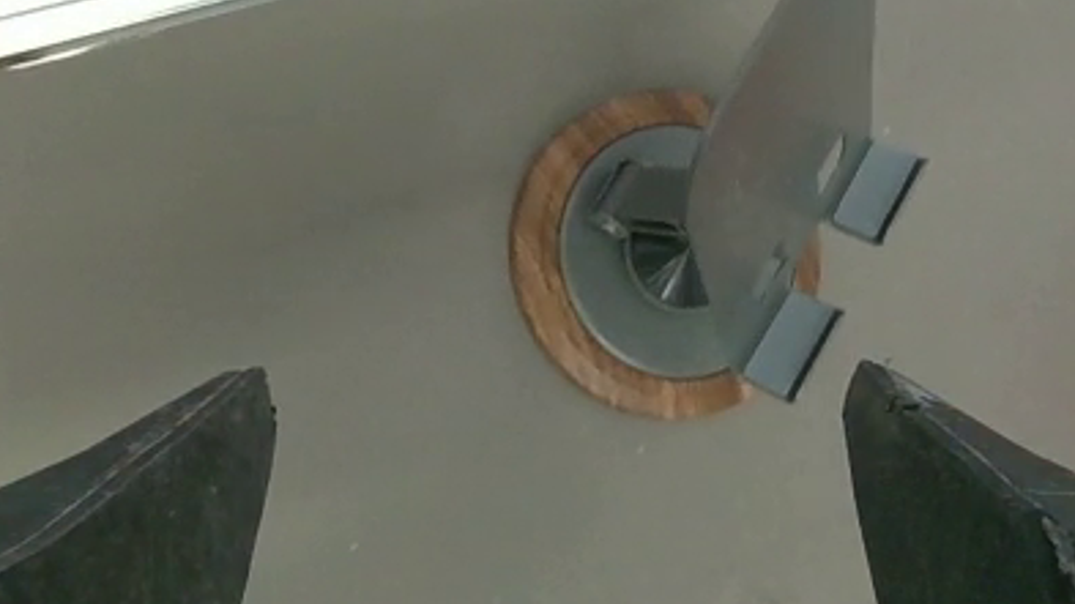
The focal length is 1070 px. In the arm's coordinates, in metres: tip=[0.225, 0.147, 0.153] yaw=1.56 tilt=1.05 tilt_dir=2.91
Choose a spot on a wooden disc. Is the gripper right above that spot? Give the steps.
Wooden disc: at (597, 373)
Going straight down, the gripper lands at: (372, 401)
Gap right in the picture ≈ 0.060 m
Gap up in the picture ≈ 0.008 m
Picture right, in the arm's axes = (cos(yaw), sin(yaw)) = (cos(1.56), sin(1.56)) = (0.011, 1.000)
Picture up, in the arm's axes = (-sin(yaw), cos(yaw)) = (-1.000, 0.011)
Move = gap right * picture right + gap up * picture up = 0.060 * (0.011, 1.000) + 0.008 * (-1.000, 0.011) = (-0.007, 0.060) m
Goal = tip + move = (0.225, 0.147) + (-0.007, 0.060) = (0.218, 0.207) m
Length of the move = sqrt((-0.007)^2 + 0.060^2) = 0.060 m
Lined up (within 0.02 m)? 0.060 >= 0.02, so no
